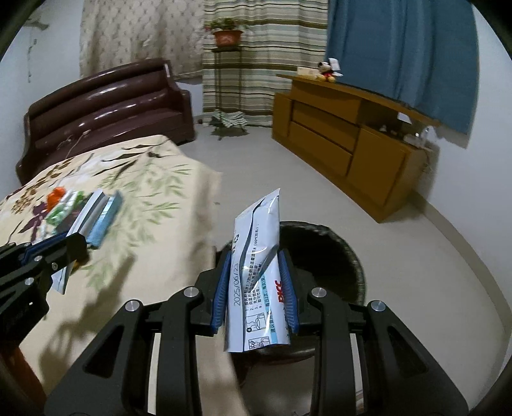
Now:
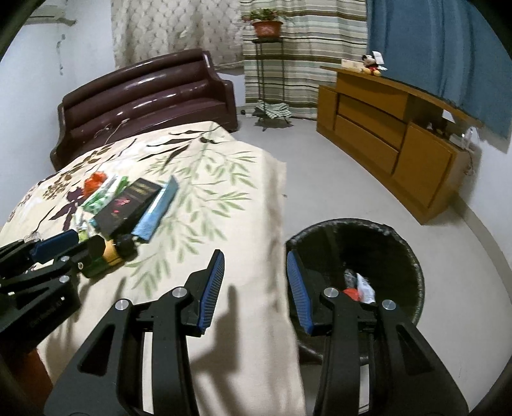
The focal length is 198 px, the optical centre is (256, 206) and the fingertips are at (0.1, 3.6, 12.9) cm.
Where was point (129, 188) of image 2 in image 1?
[84, 202]
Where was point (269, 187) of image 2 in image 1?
[200, 196]
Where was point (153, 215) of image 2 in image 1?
[102, 224]
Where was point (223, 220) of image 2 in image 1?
[155, 227]
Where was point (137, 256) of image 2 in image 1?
[89, 260]
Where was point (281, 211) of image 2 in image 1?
[212, 218]
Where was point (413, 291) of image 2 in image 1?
[353, 286]
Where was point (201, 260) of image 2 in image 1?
[137, 261]
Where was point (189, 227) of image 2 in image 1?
[129, 234]
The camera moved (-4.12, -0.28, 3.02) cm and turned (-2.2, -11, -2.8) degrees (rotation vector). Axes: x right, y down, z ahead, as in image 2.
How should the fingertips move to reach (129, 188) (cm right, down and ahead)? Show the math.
In image 1: (84, 202)
Lens distortion: too large to triangulate
Estimated depth ≈ 21.3 cm
Right of the camera ≈ -16.1 cm
Down from the camera ≈ -2.3 cm
Offset = (right, down, depth) - fingertips = (-16.1, -2.3, 21.3) - (0.1, 3.6, 12.9) = (-16.2, -5.9, 8.4) cm
Between the fingers? no
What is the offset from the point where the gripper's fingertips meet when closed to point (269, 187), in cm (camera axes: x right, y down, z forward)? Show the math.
In image 1: (200, 196)
Lens distortion: too large to triangulate
Estimated depth ≈ 24.5 cm
Right of the camera = (x - centre x) × depth / focal length = (269 - 256) × 24.5 / 198 = 1.6 cm
Down from the camera = (y - centre y) × depth / focal length = (187 - 206) × 24.5 / 198 = -2.4 cm
Offset = (right, down, depth) - fingertips = (1.6, -2.4, 24.5) - (0.1, 3.6, 12.9) = (1.5, -6.0, 11.6) cm
Between the fingers? no
